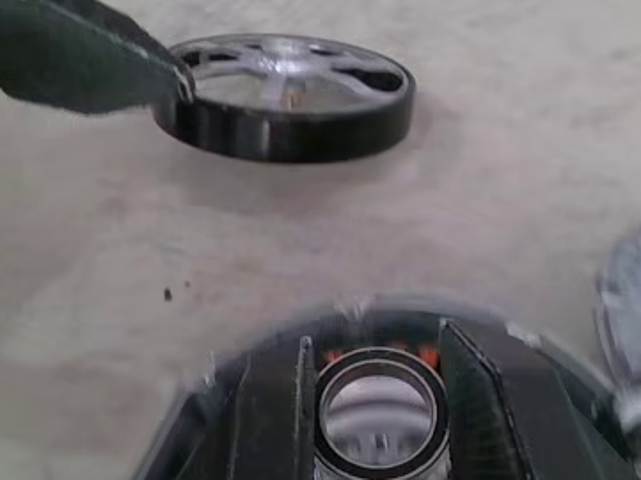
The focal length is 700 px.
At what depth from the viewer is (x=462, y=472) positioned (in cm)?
8.2

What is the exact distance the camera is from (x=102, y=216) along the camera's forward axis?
0.224 metres

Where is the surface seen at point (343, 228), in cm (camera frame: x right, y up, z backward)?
(0.7, 0.3, -20.5)

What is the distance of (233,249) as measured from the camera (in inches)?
8.09

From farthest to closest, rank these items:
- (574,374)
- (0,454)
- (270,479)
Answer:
(0,454) > (574,374) > (270,479)

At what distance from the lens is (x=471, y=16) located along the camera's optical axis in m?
0.277

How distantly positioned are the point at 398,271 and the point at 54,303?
9.9cm

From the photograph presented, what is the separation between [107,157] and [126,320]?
0.076 meters

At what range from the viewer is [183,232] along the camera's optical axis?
21.3 cm

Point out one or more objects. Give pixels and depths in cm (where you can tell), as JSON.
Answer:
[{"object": "small ring", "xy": [375, 416]}, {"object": "spoked rotor", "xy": [284, 93], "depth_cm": 22.7}]

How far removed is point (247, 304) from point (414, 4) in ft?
0.524

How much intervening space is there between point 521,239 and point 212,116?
0.297 ft

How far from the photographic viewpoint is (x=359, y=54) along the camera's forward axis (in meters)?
0.244

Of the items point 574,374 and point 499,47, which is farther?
point 499,47

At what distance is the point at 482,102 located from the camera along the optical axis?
240 mm

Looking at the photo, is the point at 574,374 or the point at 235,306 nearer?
the point at 574,374

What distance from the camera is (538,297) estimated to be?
17.8 centimetres

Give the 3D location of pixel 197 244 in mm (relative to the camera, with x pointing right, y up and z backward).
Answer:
(-36, -1, -209)
